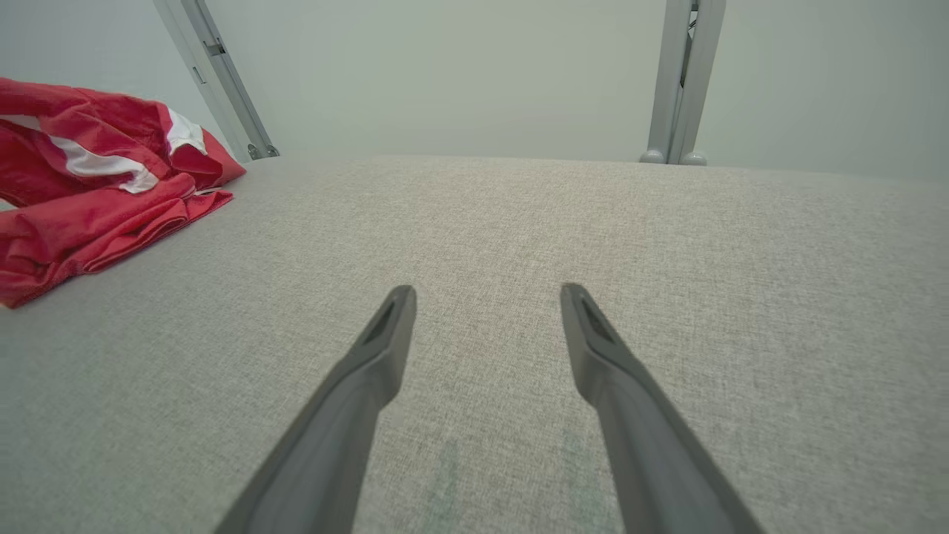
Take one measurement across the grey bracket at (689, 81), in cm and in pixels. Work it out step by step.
Physical size ≈ 7.6 cm
Edges: (657, 77), (708, 84)
Apparent size = √((708 − 657)² + (84 − 77)²) = 51 px
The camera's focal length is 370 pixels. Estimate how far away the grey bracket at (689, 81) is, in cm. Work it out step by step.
Distance from the camera = focal length × physical size ÷ apparent size = 370 × 7.6 ÷ 51 = 55.1 cm
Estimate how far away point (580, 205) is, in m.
0.277
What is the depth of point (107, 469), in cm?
17.0
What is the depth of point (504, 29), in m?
0.615
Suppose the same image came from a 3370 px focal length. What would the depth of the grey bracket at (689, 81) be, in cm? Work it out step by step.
Distance from the camera = focal length × physical size ÷ apparent size = 3370 × 7.6 ÷ 51 = 502.2 cm
